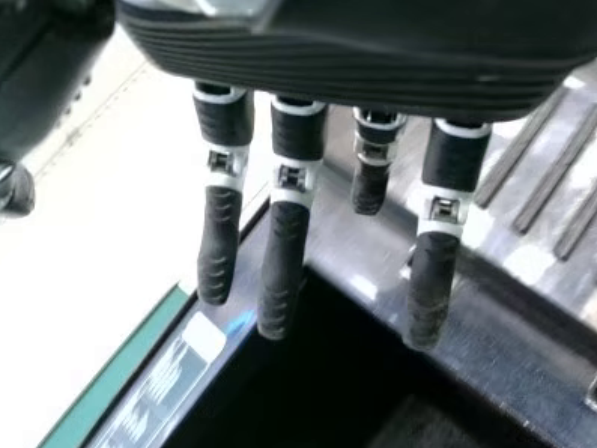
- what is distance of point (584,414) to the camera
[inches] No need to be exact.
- 7 in
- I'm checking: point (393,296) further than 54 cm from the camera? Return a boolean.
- false
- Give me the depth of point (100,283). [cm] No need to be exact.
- 85 cm
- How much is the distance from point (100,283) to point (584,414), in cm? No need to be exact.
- 79 cm
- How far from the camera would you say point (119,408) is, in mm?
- 245 mm
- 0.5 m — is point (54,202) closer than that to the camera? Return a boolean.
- false
